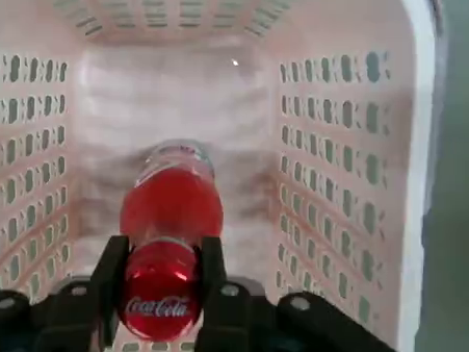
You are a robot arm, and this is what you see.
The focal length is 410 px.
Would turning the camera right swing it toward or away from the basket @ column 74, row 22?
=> Away from
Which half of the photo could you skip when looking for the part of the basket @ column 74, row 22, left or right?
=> Right
